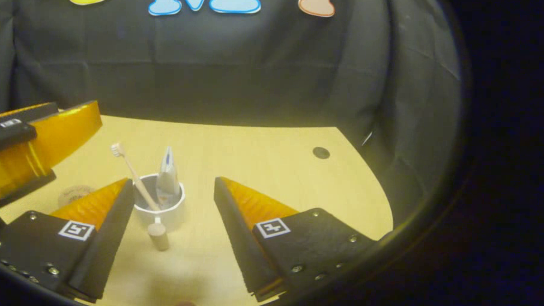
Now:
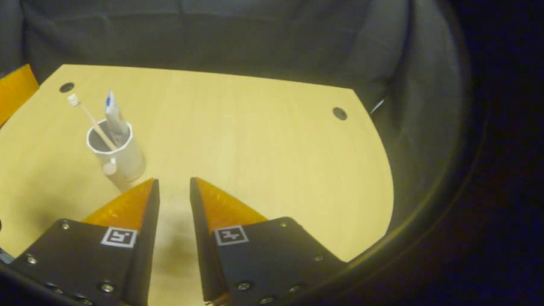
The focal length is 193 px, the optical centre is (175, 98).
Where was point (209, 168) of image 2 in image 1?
hidden
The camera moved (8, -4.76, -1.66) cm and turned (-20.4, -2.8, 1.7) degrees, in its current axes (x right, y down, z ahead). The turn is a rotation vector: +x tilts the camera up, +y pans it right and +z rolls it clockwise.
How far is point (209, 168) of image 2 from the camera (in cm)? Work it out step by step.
Match in image 1: hidden, so can't triangulate
Estimated depth ≈ 35.5 cm
